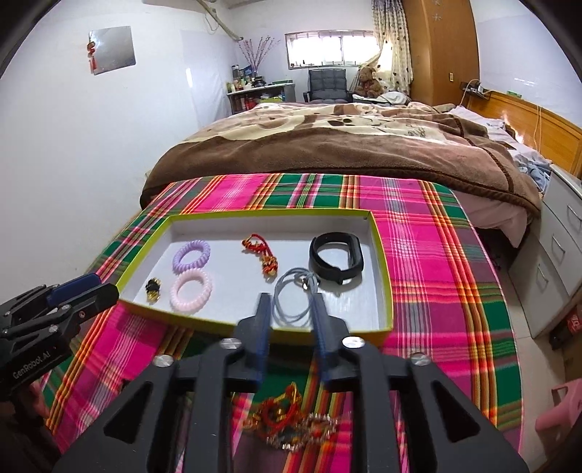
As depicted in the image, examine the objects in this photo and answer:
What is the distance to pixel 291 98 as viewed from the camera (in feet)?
7.66

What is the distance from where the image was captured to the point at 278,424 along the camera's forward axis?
113 mm

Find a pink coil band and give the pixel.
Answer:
(191,290)

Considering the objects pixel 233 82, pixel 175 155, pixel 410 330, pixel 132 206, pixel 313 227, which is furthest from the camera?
pixel 233 82

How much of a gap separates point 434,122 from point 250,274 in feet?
4.08

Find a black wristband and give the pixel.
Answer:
(336, 260)

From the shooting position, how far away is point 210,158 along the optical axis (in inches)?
29.18

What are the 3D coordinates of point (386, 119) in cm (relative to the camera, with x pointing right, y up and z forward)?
(47.4, 60.9, 90.1)

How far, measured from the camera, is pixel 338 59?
203.0cm

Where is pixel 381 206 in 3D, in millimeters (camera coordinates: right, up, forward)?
(135, 55, 305)

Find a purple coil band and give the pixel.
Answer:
(191, 255)

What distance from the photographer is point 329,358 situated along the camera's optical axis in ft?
0.23

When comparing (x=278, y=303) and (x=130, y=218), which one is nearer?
(x=278, y=303)

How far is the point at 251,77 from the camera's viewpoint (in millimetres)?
2235

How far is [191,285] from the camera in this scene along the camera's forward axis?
230 mm

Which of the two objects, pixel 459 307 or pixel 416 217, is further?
pixel 416 217

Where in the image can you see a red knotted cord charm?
(260, 251)

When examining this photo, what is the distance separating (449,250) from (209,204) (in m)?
0.38

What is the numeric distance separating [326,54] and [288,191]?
9.393 feet

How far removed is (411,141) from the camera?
708mm

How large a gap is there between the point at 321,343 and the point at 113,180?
5.396 feet
